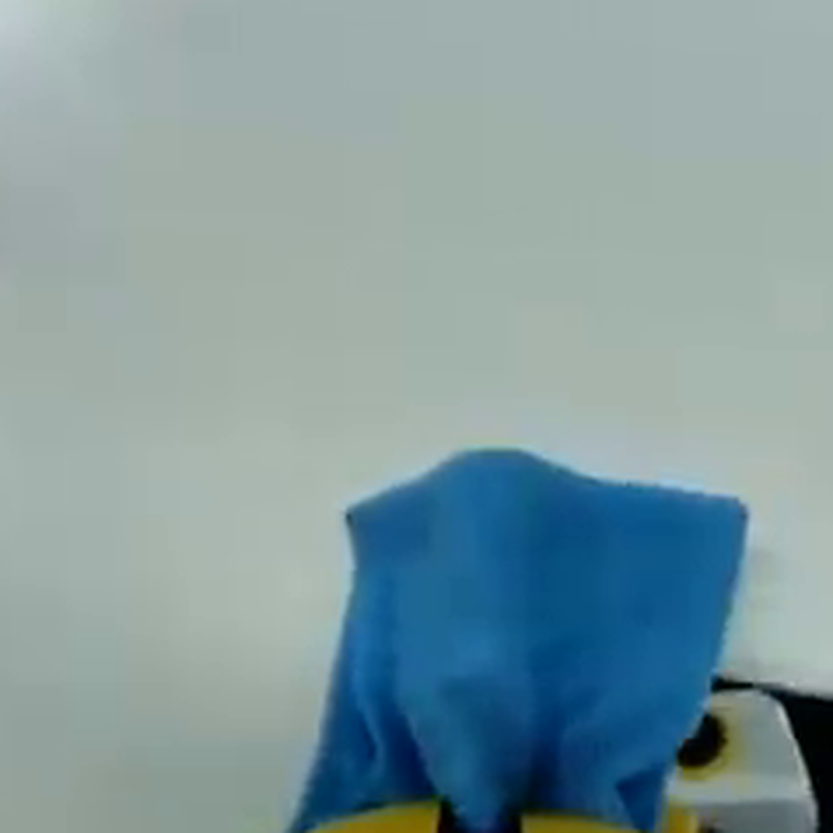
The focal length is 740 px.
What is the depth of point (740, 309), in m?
0.159
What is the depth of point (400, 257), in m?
0.196
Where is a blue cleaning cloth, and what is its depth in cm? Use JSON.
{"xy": [537, 607], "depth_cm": 11.4}
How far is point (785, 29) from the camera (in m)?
0.184
